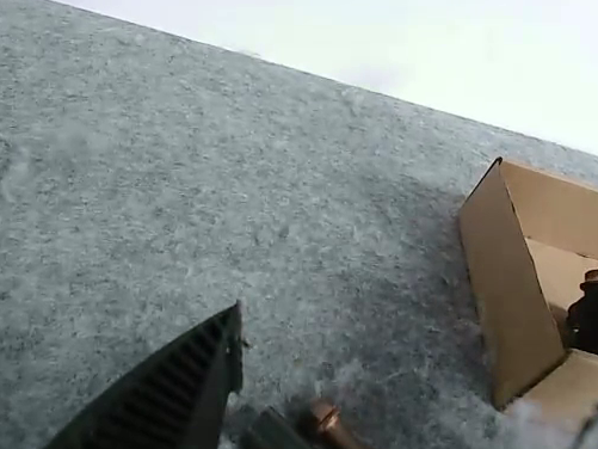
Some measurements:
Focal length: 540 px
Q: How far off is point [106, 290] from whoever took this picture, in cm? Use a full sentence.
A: The estimated depth of point [106, 290] from the camera is 23 centimeters.
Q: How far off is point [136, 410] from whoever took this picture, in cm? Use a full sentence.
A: The estimated depth of point [136, 410] from the camera is 9 centimeters.
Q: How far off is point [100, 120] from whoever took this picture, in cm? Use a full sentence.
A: The estimated depth of point [100, 120] from the camera is 32 centimeters.
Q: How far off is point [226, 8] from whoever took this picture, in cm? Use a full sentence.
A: The estimated depth of point [226, 8] from the camera is 41 centimeters.
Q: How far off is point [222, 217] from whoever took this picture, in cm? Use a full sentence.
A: The estimated depth of point [222, 217] from the camera is 29 centimeters.
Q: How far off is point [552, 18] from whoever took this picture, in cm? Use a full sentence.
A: The estimated depth of point [552, 18] from the camera is 43 centimeters.
